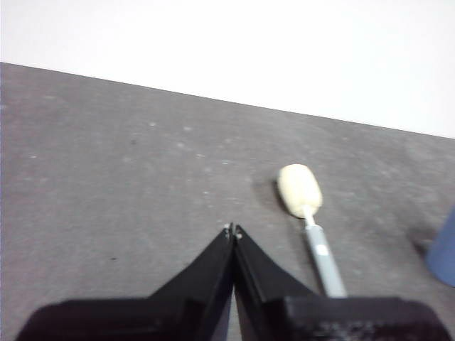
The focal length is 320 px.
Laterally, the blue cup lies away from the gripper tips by 272 mm right.
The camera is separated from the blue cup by 422 mm.
